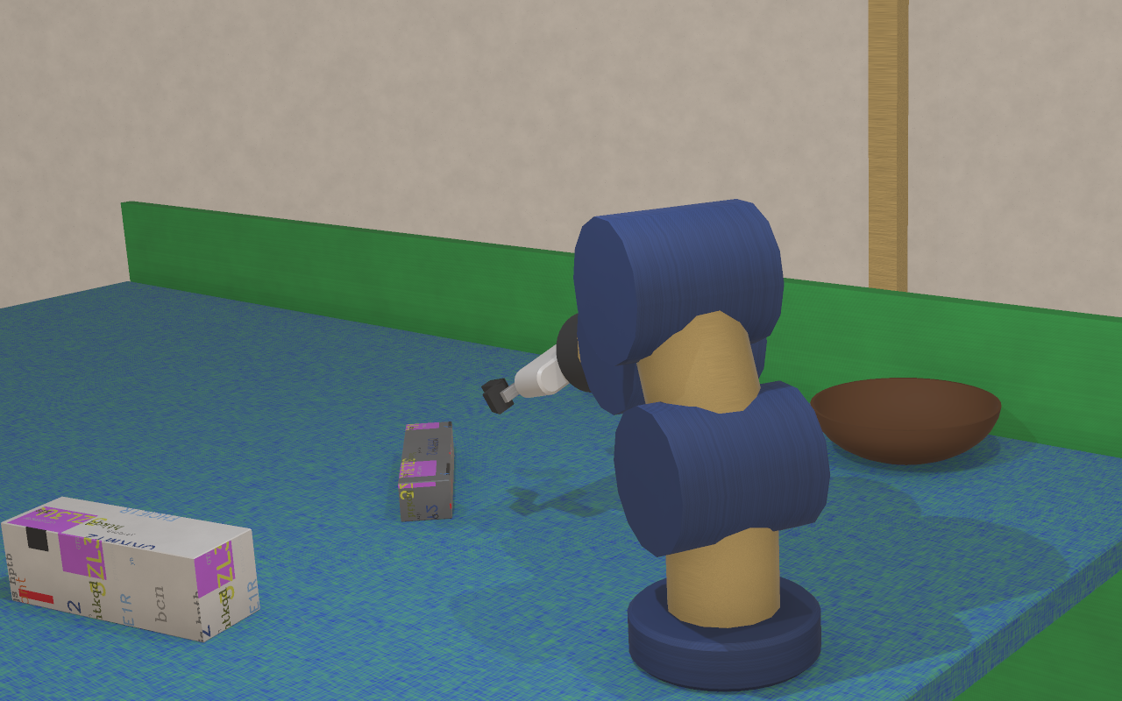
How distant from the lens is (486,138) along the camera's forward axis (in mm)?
3961

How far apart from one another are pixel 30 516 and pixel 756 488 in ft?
1.960

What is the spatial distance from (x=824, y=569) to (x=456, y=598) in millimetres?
291

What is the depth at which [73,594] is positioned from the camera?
1214 millimetres

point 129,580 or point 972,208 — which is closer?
point 129,580

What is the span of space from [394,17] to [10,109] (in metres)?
1.134

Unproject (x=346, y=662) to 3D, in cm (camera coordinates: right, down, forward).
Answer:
(-15.3, 22.2, 111.2)

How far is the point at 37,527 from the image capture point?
1.218 meters

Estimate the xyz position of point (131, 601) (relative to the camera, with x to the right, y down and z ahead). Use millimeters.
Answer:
(-326, 191, 1183)

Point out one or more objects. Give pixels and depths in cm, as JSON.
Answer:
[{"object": "box", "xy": [427, 472], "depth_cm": 139.7}]

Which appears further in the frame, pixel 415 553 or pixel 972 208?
pixel 972 208

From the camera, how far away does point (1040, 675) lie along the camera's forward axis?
1.570 metres

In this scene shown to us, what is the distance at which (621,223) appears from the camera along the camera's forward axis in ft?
3.411

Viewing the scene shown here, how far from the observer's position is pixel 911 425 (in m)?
1.546

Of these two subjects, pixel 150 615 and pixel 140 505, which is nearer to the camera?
pixel 150 615

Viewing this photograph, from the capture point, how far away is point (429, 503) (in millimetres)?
1379

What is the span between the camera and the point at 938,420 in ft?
5.050

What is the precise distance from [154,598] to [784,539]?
0.508m
